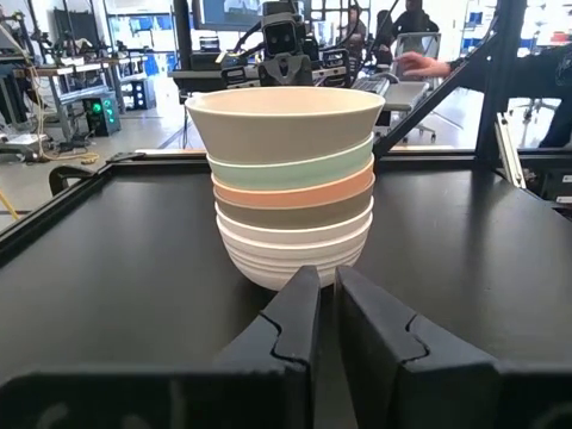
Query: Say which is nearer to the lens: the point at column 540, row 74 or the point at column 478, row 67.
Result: Of the point at column 540, row 74 and the point at column 478, row 67, the camera is closer to the point at column 478, row 67.
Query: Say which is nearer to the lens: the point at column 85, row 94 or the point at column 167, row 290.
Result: Of the point at column 85, row 94 and the point at column 167, row 290, nearest the camera position is the point at column 167, row 290.
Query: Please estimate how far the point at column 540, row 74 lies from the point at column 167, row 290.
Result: Taking depth into account, the point at column 540, row 74 and the point at column 167, row 290 are 918 mm apart.
